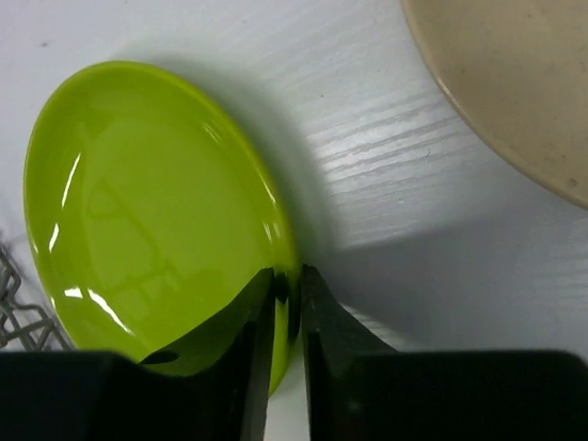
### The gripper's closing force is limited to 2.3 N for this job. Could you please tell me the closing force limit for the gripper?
2.3 N

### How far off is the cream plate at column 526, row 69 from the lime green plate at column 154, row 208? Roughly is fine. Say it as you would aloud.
one hundred forty millimetres

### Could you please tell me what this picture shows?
A black gripper is at the rim of a lime green plate on a pale surface, with part of a cream, round-edged dish also in view.

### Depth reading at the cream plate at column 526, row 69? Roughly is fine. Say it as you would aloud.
ninety-seven millimetres

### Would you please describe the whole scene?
A lime green plate lies on a pale, wood-grained surface, with the dark jaws of a gripper at its rim. Part of a cream dish shows at the upper right, and a grey, rack-like object is partly visible at the left edge. Soft shadows fall across the surface.

